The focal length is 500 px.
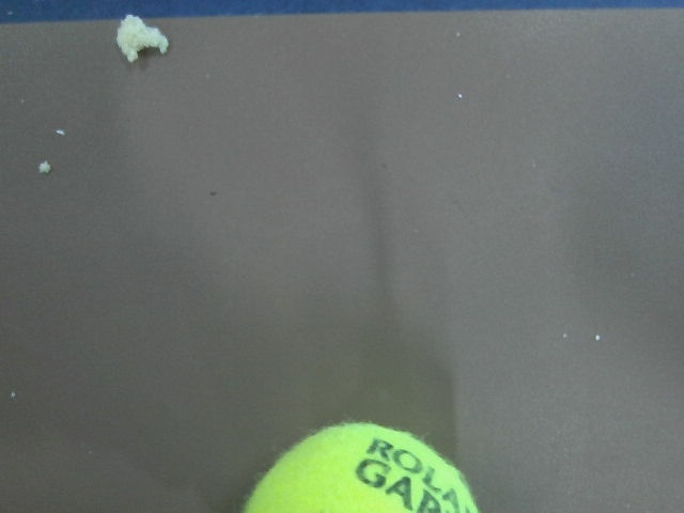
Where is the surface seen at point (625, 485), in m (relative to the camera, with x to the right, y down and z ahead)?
(0.100, 0.080, 0.174)

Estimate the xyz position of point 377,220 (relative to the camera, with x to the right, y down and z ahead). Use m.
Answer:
(0.012, -0.013, 0.171)

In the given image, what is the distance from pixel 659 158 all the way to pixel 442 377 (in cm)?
10.7

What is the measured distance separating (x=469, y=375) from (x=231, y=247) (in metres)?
0.09

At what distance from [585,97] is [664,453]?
5.03 inches

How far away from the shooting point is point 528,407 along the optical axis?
0.566 feet

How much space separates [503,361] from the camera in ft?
0.56

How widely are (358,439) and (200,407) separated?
0.211 ft

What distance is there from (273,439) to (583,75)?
0.17 meters

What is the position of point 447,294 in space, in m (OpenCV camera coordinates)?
(0.036, 0.012, 0.172)

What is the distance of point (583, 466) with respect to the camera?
17.3 centimetres

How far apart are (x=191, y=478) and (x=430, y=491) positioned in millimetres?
88

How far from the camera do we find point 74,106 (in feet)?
0.56

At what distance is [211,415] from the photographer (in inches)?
6.74

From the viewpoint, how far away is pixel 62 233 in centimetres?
17.0

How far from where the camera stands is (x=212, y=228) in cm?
17.0

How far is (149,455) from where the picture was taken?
171 mm

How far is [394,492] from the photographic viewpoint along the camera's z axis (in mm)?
122
